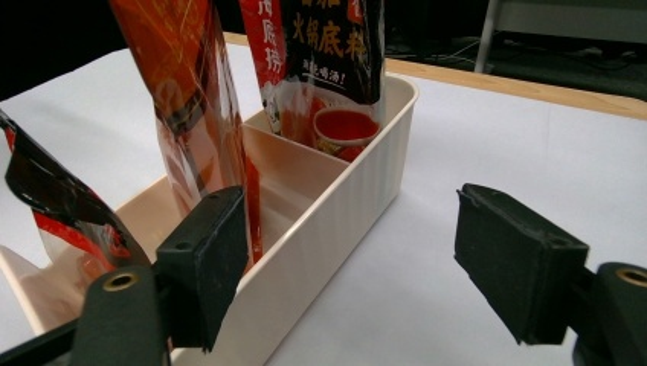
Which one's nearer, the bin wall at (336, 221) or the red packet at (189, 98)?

the red packet

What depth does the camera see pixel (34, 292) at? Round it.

~15cm

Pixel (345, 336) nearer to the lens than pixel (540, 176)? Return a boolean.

true

